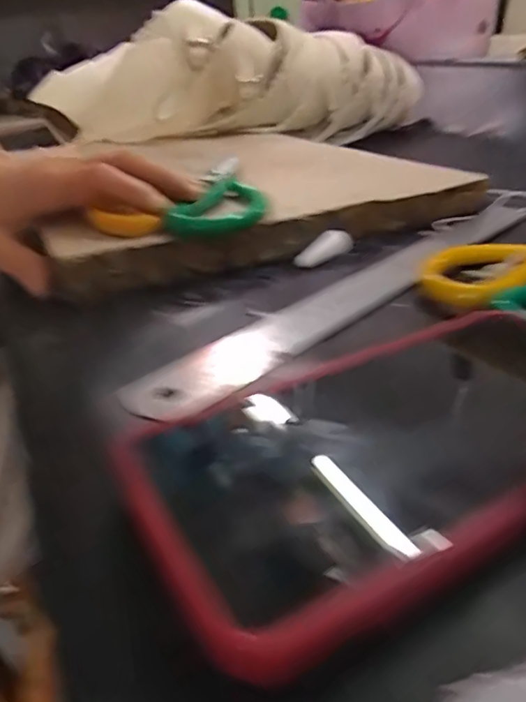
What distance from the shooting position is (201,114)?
60.1 cm

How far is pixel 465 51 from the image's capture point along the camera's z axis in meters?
0.918

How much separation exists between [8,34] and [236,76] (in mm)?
814

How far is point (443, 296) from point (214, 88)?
1.454 ft

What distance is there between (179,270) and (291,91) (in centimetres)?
41.7

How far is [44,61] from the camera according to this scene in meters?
1.124

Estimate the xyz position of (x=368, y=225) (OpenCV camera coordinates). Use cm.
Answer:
(6.7, -8.0, 34.6)

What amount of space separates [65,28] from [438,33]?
74.5 centimetres

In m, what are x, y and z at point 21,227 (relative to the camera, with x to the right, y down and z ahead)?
(-0.137, -0.070, 0.309)

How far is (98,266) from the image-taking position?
28.3cm

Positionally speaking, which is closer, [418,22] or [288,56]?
[288,56]

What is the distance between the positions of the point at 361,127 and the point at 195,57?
0.233 meters

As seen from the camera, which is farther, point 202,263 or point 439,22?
point 439,22

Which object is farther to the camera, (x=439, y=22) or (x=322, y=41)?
(x=439, y=22)

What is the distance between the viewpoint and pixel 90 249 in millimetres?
278

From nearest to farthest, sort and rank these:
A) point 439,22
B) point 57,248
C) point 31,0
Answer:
1. point 57,248
2. point 439,22
3. point 31,0

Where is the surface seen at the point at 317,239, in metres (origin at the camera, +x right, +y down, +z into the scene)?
(0.033, -0.067, 0.323)

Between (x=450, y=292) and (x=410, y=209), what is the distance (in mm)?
127

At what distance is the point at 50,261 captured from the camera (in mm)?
293

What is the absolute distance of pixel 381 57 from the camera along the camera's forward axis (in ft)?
2.207

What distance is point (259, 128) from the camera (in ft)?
2.075

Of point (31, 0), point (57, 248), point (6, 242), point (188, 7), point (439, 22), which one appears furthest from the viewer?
point (31, 0)

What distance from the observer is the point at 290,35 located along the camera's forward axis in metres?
0.619
